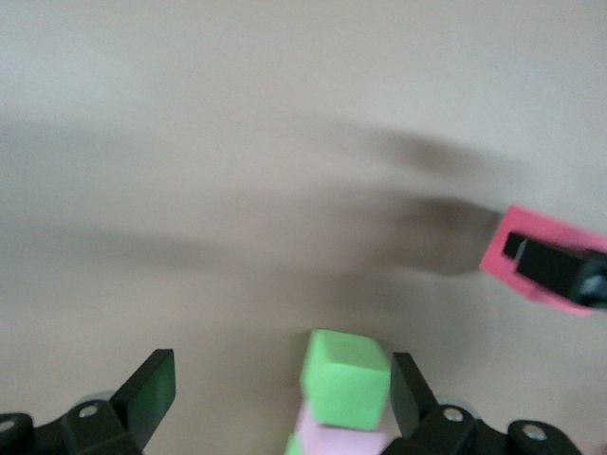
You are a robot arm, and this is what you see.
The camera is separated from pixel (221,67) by 28.7 cm.
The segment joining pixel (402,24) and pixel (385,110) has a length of 6.8 cm.
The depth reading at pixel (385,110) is 31.1 cm.
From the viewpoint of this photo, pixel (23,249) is 30.1 cm away.
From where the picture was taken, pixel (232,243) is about 32.2 cm away.
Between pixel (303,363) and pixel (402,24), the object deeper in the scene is pixel (303,363).
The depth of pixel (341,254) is 33.6 cm.
